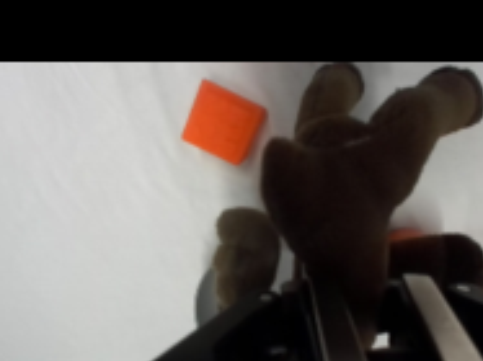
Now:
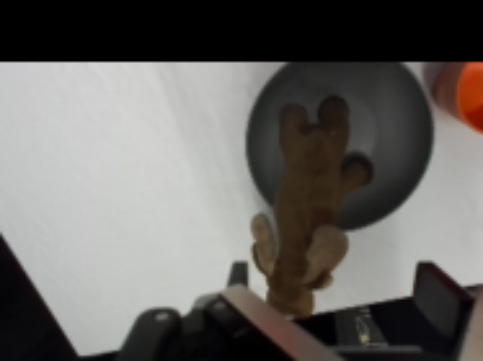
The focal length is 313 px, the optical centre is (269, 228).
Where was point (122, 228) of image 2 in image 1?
[72, 349]
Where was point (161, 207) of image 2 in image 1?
[113, 333]
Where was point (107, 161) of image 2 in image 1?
[60, 288]
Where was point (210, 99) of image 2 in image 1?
[166, 243]
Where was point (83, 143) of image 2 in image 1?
[37, 270]
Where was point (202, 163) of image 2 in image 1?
[157, 297]
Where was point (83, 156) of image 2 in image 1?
[36, 282]
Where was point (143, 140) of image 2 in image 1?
[98, 273]
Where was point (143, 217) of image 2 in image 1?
[94, 341]
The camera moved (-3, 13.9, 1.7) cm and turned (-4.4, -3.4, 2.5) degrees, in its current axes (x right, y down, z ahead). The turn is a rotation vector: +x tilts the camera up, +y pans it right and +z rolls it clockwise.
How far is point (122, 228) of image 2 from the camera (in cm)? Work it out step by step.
Same point in image 1: (72, 349)
Lens distortion: small
Without the rotation = (72, 349) rotated by (4.4, 3.4, -2.5) degrees = (106, 326)
Shift in y = 326 - 228 = 98 px
Pixels from centre = 326 - 228 = 98 px
Depth = (focal length × move down - pixels from centre × move ahead) / shift = (313 × 13.9 - 98 × 1.7) / 98 = (4350.7 - 166.6) / 98 = 4184.1 / 98 = 42.7 cm
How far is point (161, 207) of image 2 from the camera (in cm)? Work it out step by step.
Same point in image 1: (113, 333)
Lens distortion: small
Without the rotation = (113, 333) rotated by (4.4, 3.4, -2.5) degrees = (143, 310)
Shift in y = 310 - 207 = 103 px
Pixels from centre = 310 - 228 = 82 px
Depth = (focal length × move down - pixels from centre × move ahead) / shift = (313 × 13.9 - 82 × 1.7) / 103 = (4350.7 - 139.4) / 103 = 4211.3 / 103 = 40.9 cm
